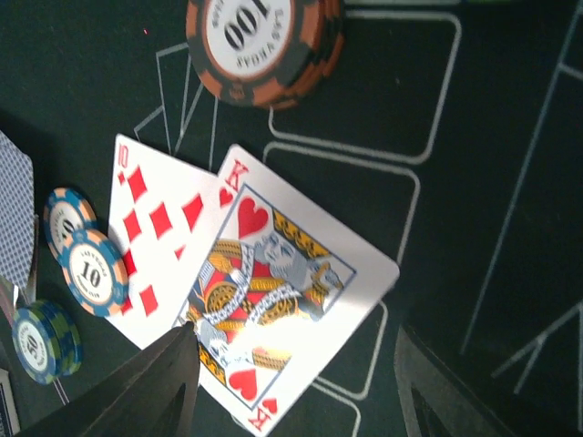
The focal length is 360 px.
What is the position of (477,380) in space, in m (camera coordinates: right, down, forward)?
(0.033, 0.028, 0.062)

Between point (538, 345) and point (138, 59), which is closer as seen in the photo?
point (538, 345)

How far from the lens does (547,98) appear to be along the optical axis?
7.2 centimetres

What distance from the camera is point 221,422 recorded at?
13.7cm

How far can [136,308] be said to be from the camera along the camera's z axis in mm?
149

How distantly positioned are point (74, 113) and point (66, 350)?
11.2 centimetres

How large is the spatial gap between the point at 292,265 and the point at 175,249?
49mm

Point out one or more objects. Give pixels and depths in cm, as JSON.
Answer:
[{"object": "chip", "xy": [264, 45], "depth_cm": 8.6}, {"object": "round black mat", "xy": [492, 137], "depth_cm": 7.8}]

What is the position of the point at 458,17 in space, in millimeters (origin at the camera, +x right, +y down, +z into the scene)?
(37, -44, 77)

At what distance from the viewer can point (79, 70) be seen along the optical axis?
0.143 m

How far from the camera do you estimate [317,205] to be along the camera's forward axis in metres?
0.101

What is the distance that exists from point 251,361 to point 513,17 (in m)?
0.118

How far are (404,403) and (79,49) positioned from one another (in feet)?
0.552

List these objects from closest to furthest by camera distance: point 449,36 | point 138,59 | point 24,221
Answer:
point 449,36
point 138,59
point 24,221

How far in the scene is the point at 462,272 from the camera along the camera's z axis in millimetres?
86

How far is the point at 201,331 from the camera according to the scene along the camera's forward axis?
0.131 meters

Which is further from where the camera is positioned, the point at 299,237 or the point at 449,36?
the point at 299,237

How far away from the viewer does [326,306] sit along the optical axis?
10.5 cm
